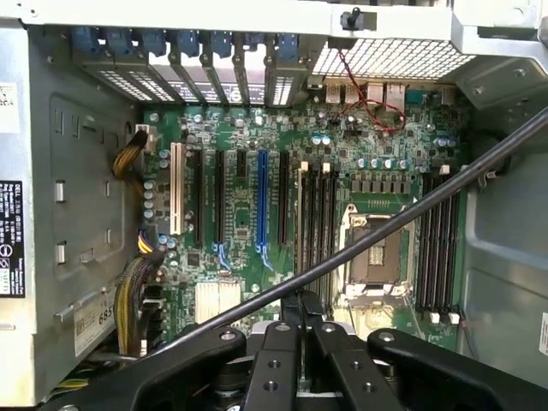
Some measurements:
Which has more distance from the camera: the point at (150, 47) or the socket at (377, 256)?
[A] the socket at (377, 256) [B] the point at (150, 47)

A

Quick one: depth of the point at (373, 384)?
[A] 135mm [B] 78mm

B

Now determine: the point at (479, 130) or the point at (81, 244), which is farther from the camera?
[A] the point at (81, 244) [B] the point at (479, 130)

B

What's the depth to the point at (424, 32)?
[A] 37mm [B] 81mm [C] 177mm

C

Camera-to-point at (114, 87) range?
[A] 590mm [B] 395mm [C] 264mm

C

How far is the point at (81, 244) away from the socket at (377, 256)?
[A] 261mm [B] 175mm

A

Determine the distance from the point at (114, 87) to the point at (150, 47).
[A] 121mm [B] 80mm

B

